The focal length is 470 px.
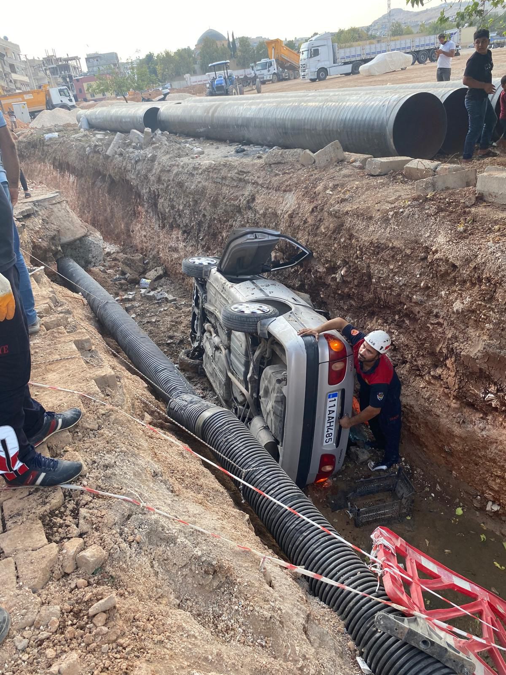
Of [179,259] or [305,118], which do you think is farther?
[179,259]

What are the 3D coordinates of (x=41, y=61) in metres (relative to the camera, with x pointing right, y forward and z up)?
(-33.92, 74.56, 44.11)

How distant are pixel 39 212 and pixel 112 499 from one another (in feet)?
25.3

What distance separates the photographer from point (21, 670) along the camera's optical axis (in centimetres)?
171

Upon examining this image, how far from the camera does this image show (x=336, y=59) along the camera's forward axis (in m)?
27.7

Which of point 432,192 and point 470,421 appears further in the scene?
point 432,192

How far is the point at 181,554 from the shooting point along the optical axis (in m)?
2.35

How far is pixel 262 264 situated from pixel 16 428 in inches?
149

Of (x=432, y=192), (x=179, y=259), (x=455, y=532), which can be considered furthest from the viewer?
(x=179, y=259)

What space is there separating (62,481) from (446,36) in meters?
12.2

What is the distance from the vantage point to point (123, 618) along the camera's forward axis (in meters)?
1.94

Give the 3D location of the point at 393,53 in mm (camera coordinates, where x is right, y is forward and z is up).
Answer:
(7086, 23469, 14289)

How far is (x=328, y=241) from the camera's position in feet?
19.4

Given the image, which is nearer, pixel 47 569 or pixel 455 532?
pixel 47 569

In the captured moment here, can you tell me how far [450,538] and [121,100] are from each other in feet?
128

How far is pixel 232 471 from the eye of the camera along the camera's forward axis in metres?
3.87

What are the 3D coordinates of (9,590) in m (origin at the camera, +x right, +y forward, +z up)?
(-1.05, 2.01, -1.09)

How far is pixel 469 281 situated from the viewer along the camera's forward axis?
4188mm

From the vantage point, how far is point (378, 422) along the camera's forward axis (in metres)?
4.90

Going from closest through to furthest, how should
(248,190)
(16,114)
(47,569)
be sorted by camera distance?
(47,569) → (248,190) → (16,114)

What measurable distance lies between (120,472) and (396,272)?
3.47 meters

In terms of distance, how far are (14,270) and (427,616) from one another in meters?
2.90

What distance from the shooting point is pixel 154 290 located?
32.4 feet
